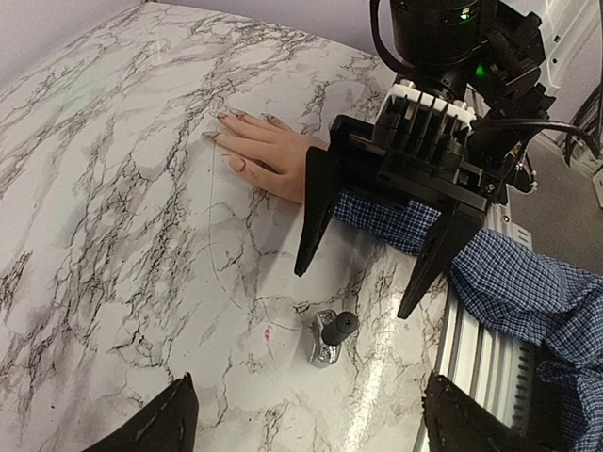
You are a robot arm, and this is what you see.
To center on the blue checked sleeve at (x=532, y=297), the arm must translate right.
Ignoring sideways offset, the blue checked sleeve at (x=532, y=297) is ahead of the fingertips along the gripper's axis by 14.1 cm.
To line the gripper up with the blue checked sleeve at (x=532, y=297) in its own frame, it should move 21.7 cm to the right and 7.5 cm down.
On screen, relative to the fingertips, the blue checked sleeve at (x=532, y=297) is higher.
